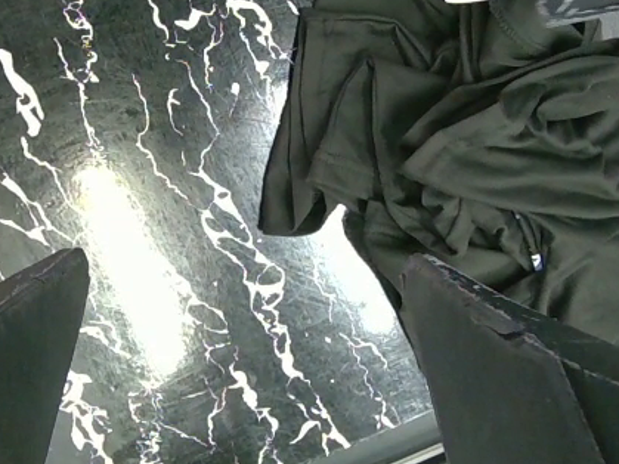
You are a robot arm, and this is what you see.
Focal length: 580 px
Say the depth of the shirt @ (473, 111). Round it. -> Approx. 12 inches.
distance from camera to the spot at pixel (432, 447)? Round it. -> Approx. 17 inches.
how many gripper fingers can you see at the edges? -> two
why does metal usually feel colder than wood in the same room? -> metal conducts heat away from your skin faster than wood does.
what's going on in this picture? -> a gripper is held over a dark marble-patterned surface with a crumpled dark garment lying on the right side.
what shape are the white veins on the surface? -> thin, jagged and branching
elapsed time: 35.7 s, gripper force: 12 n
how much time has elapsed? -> 35.7 seconds have elapsed.
